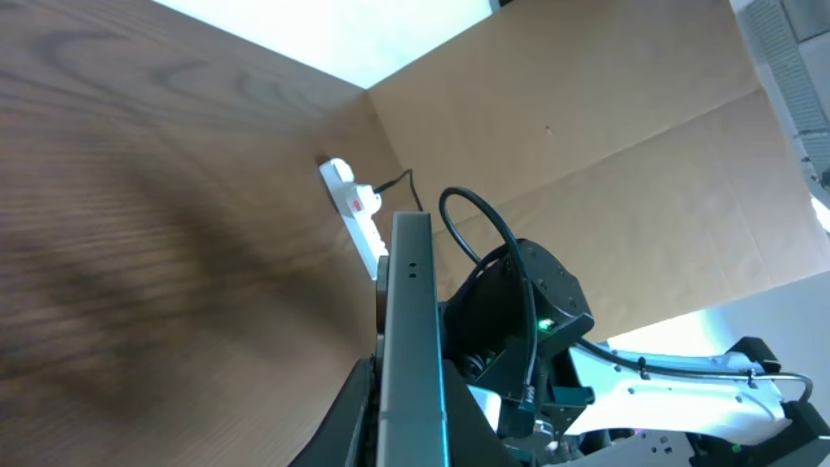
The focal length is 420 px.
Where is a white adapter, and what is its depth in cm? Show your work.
Pixel: (355, 199)
Edges: (345, 223), (379, 206)
Apparent size = √((379 - 345)² + (223 - 206)²) = 38 px
True size ≈ 6.2 cm
Distance = focal length × true size / apparent size = 420 × 6.2 / 38 = 68.5 cm
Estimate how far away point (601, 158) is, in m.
0.938
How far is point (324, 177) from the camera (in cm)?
68.6
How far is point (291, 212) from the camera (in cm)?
56.4
